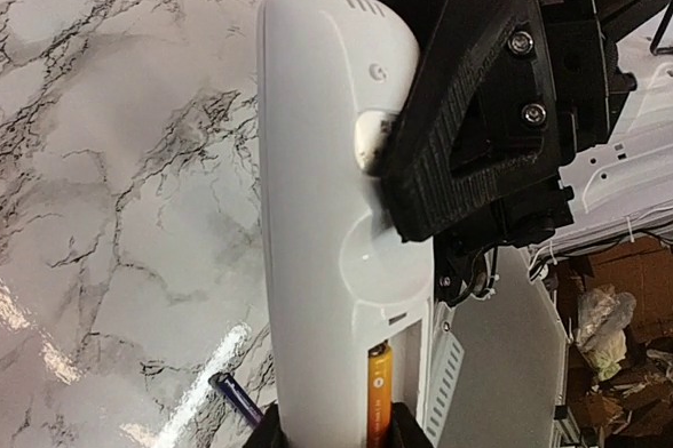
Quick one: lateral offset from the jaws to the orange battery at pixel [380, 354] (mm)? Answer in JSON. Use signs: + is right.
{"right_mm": 9}
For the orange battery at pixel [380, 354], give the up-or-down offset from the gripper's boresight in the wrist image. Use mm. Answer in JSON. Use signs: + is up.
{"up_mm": 31}
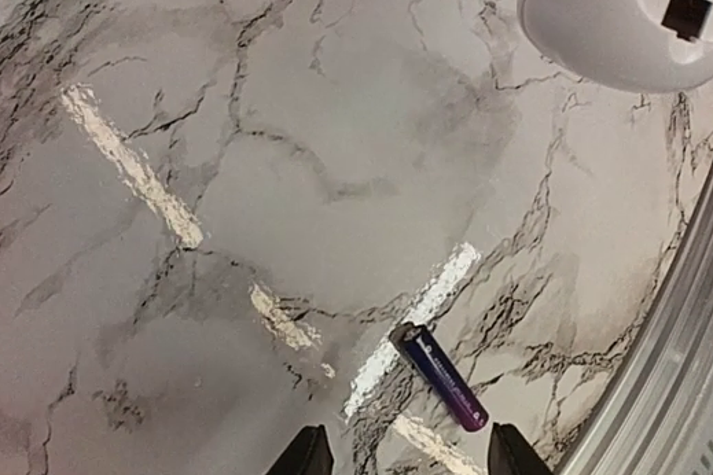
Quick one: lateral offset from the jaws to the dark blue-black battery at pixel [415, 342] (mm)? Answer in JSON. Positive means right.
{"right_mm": 2}
